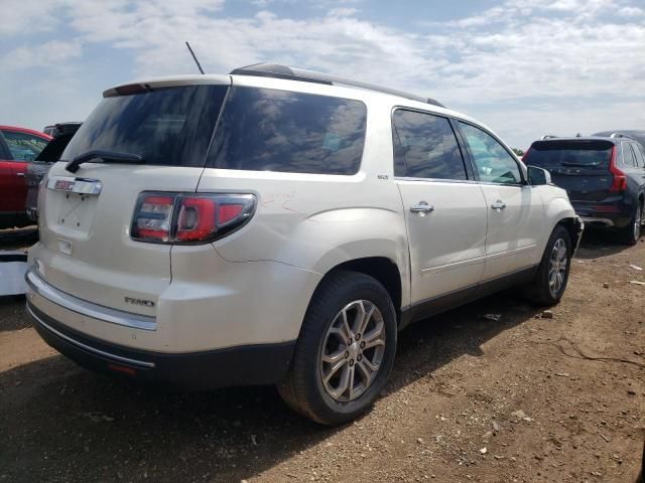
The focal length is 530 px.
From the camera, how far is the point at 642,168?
9.43 meters

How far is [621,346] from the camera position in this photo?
13.9 feet

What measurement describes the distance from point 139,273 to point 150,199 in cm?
32

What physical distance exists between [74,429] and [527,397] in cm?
268

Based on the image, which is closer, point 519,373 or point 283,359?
point 283,359

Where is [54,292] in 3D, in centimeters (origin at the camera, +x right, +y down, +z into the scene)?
(-136, 26, 270)

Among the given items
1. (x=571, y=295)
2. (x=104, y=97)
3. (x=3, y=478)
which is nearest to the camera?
(x=3, y=478)

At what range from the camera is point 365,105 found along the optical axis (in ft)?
10.4

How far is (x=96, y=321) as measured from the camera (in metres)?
2.41

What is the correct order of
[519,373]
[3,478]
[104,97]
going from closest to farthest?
1. [3,478]
2. [104,97]
3. [519,373]

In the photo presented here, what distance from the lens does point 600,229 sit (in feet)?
30.8

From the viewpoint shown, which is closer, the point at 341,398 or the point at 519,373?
the point at 341,398

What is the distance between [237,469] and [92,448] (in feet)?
2.54

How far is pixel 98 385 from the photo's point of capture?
334 centimetres

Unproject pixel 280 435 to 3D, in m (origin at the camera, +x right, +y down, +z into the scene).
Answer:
(-0.23, 1.05, 2.86)

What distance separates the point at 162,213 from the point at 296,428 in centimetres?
144

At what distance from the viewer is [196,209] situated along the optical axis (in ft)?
7.40

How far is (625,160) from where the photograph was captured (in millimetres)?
8750

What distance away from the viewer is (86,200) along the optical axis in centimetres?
258

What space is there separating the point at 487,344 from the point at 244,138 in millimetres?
2774

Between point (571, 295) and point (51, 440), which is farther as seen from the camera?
point (571, 295)

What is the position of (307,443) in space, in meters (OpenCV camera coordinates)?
(-0.08, 1.06, 2.79)

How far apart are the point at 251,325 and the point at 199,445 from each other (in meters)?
0.84
